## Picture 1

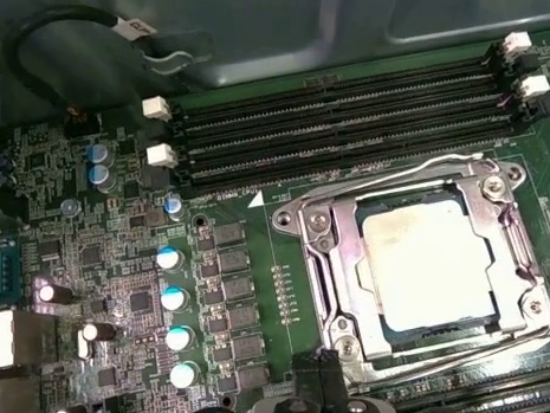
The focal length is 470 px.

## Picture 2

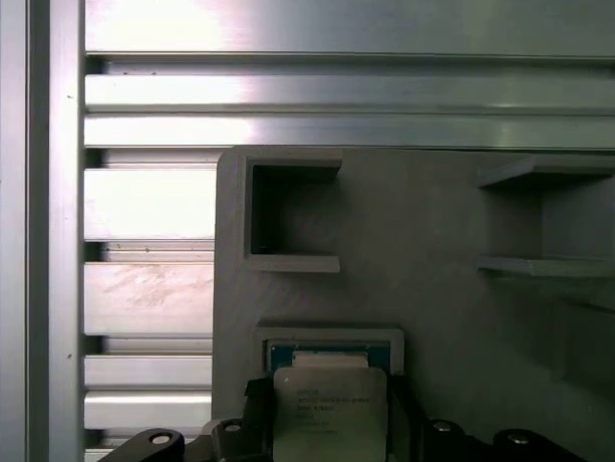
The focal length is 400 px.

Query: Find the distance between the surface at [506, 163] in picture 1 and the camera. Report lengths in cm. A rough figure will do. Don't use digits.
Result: eighteen centimetres
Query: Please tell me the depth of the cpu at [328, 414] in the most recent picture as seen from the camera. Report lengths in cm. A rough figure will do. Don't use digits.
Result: fifteen centimetres
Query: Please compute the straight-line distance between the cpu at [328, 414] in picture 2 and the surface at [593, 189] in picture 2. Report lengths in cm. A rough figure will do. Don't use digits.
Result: twelve centimetres
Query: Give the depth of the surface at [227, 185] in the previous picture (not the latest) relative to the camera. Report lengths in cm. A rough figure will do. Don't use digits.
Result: nineteen centimetres
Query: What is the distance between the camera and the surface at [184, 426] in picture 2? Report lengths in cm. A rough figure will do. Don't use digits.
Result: sixteen centimetres
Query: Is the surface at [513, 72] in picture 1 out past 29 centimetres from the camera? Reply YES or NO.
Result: NO
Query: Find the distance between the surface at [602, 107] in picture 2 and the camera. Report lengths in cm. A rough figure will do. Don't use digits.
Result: seventeen centimetres
